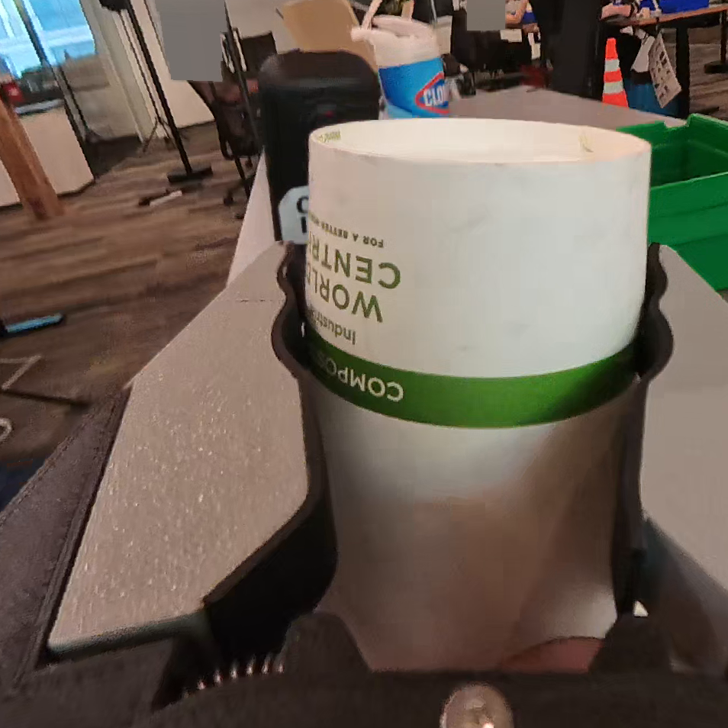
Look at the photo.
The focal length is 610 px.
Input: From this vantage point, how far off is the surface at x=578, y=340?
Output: 3.6 inches.
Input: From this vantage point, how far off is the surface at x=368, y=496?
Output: 4.3 inches.
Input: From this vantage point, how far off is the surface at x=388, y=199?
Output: 3.5 inches.
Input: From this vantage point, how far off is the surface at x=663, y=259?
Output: 4.4 inches.
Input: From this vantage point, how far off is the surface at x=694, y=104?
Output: 168.6 inches.
